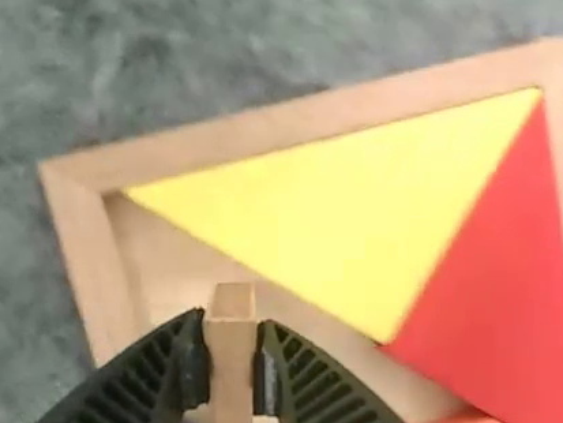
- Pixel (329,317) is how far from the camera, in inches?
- About 5.7 inches
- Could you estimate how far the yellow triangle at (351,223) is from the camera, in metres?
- About 0.137 metres
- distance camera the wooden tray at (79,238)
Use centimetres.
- About 12.6 centimetres
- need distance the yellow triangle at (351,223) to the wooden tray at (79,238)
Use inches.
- About 2.3 inches
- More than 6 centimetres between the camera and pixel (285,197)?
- Yes
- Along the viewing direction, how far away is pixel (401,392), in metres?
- About 0.150 metres
